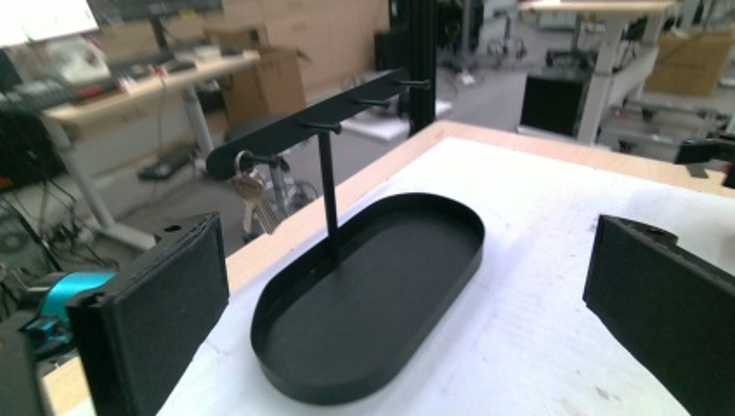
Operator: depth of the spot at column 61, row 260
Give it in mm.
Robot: About 1540 mm.
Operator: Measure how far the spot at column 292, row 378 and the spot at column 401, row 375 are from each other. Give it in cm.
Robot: My estimate is 9.2 cm.
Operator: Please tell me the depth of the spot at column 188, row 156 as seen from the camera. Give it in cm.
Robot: Close to 222.3 cm.
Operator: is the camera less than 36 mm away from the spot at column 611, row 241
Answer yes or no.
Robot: no
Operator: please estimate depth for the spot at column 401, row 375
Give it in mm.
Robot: Depth: 316 mm.
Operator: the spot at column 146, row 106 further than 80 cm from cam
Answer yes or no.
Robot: yes
